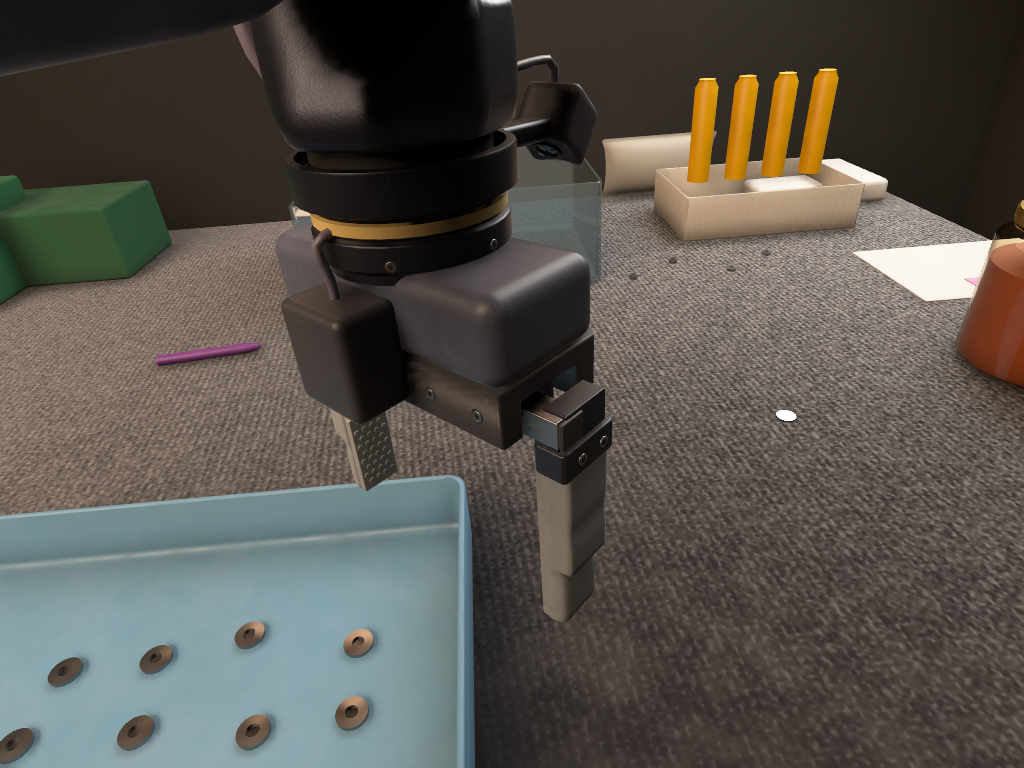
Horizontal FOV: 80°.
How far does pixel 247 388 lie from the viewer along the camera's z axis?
2.872 ft

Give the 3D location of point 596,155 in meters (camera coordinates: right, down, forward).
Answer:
(0.284, -0.768, 2.063)

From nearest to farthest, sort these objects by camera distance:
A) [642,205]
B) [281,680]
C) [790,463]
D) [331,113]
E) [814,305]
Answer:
[331,113] → [281,680] → [790,463] → [814,305] → [642,205]

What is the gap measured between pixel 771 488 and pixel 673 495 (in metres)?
0.10

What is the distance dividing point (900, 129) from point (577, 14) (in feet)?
3.85

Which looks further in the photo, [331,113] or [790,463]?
[790,463]

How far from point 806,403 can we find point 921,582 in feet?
0.90

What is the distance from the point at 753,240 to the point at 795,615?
0.91 m

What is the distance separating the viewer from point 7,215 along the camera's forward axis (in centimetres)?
119.3

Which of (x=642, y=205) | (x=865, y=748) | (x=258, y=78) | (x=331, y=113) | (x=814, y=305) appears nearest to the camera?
(x=331, y=113)

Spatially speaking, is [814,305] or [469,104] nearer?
[469,104]

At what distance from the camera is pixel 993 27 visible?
1934mm

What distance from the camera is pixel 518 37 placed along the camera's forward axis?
73.38 inches

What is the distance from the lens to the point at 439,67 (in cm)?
14.9

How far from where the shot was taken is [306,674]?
1.591ft

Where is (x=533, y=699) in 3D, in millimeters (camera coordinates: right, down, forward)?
(16, 239, 465)

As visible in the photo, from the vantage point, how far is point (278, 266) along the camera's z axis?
128.5 cm

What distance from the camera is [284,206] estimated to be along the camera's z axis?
2.09 meters

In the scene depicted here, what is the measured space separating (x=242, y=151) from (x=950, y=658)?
216.2 cm

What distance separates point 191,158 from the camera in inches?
78.18

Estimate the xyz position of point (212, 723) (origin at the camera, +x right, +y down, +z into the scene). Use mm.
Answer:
(-222, 252, 456)

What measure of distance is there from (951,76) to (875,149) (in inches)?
11.41

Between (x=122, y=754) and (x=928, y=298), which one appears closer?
(x=122, y=754)
